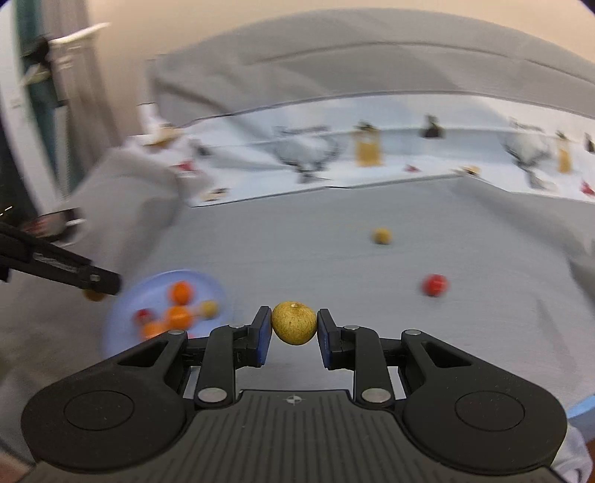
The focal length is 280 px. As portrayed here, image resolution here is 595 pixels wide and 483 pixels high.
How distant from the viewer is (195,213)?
0.628 metres

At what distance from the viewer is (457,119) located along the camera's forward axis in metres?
0.543

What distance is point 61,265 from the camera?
0.374 ft

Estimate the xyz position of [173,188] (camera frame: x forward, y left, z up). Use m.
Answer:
(0.559, 0.269, 0.133)

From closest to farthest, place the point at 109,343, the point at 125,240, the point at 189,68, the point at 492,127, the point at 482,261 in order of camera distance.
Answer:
the point at 109,343 → the point at 482,261 → the point at 125,240 → the point at 492,127 → the point at 189,68

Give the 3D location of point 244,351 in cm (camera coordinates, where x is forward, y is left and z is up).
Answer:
(9.3, 1.8, -3.6)

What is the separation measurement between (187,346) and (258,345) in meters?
0.025

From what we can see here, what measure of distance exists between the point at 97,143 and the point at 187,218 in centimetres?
59.0

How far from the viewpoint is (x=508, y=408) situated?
0.136 ft

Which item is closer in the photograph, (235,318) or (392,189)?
(235,318)

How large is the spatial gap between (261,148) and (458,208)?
0.492 meters

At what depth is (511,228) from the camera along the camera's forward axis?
0.418 metres

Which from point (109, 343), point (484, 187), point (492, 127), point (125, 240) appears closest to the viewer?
point (109, 343)

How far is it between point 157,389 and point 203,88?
0.759 meters

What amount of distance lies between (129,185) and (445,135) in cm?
72.7

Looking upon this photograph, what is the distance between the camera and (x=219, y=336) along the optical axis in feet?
0.290

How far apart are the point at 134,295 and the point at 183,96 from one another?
54.8 cm

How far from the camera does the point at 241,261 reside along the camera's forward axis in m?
0.477

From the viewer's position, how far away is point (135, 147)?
0.523 metres

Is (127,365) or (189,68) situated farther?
(189,68)

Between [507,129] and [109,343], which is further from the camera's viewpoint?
[507,129]

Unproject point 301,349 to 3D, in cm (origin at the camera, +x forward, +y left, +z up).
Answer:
(32.8, -0.7, -12.2)

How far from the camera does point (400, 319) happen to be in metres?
0.337
